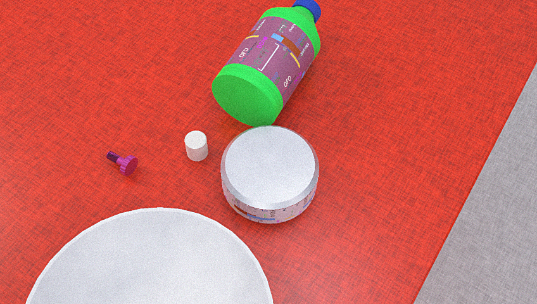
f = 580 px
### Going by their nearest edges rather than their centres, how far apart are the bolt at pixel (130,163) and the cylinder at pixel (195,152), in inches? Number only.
1.7

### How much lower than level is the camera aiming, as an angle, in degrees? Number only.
58

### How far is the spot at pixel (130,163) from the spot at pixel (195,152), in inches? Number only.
2.3

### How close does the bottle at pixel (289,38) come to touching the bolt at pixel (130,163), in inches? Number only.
3.6

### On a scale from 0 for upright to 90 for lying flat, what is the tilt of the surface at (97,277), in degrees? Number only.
51

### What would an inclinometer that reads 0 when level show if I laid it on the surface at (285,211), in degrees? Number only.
90

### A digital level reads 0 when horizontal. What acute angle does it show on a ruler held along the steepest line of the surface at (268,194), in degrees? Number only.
0

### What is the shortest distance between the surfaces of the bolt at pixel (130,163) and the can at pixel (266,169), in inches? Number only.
3.1

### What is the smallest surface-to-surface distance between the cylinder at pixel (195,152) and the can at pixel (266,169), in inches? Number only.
0.9

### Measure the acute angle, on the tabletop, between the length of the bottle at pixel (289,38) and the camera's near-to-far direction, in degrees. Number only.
26

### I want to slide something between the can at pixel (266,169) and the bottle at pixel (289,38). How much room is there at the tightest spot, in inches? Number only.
0.3

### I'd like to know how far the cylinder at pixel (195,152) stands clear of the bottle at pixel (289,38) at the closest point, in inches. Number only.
1.6

